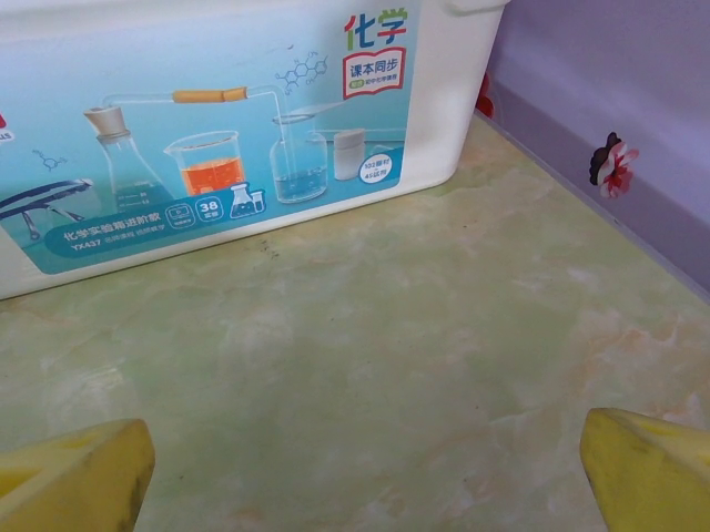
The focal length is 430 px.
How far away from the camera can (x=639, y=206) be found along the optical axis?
30.3 centimetres

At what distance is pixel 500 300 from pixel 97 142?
186 millimetres

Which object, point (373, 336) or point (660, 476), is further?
point (373, 336)

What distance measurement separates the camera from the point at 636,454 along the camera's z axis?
7.6cm

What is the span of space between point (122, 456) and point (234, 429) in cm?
8.6

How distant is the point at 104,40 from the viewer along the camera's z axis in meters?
0.140

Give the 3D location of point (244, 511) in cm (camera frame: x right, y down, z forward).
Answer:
(-3.9, 8.4, 14.6)

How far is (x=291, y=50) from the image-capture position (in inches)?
6.56

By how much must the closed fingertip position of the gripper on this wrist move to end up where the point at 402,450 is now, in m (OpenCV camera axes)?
(0.015, 0.032, 0.067)

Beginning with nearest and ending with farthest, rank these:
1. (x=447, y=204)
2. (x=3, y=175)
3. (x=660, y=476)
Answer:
1. (x=660, y=476)
2. (x=3, y=175)
3. (x=447, y=204)

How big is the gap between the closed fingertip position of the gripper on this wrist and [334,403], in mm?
83

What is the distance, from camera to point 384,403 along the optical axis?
0.567 ft

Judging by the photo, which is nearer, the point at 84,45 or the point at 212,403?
the point at 84,45

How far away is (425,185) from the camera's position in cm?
25.9

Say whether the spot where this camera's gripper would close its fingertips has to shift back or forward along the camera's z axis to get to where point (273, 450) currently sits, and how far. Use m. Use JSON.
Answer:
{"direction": "forward", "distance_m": 0.068}

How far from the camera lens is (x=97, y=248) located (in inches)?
7.84

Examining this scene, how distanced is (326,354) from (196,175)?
3.83 inches

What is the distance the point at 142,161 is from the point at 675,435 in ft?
0.625

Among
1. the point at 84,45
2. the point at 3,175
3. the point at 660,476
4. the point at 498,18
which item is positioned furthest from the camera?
the point at 498,18

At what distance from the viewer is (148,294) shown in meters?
0.212

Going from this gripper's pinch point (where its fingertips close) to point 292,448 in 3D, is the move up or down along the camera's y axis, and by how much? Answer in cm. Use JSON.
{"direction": "down", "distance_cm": 3.1}

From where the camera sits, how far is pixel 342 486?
5.98 inches

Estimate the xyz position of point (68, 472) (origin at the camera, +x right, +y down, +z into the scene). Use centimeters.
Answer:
(-4.7, 3.3, 6.9)

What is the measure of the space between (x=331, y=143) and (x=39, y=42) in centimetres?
11.4

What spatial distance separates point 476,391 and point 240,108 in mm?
151

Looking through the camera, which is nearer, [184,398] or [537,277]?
[184,398]

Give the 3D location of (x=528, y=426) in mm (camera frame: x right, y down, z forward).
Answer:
(66, 62, 166)
